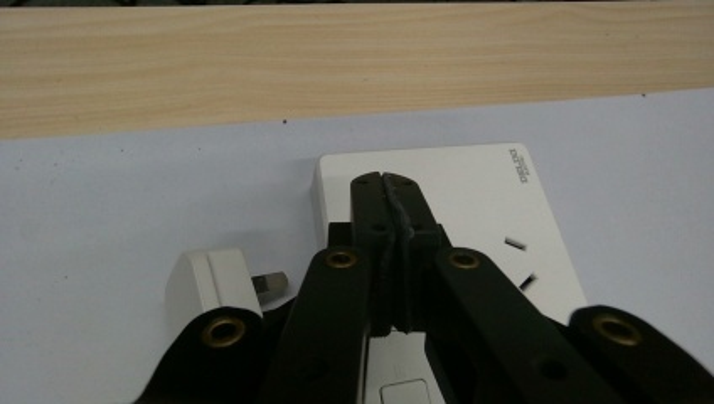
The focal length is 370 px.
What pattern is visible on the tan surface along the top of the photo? Wood grain
Is it the case that the spot at pixel <105, 258> lies farther from the camera than the spot at pixel <201, 270>? Answer yes or no. yes
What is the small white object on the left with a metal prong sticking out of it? An electrical plug
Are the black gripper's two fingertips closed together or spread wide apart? The fingertips are closed together.
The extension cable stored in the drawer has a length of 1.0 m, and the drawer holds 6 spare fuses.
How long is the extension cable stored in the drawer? The extension cable is 1.0 m long.
What's the distance to the white power strip at <472, 180> from the camera position? [mm] 136 millimetres
Identify whichever of the spot at pixel <197, 21> and the spot at pixel <585, 174> lies farther from the camera. the spot at pixel <197, 21>
What's farther from the viewpoint: the spot at pixel <347, 101> or the spot at pixel <411, 202>? the spot at pixel <347, 101>
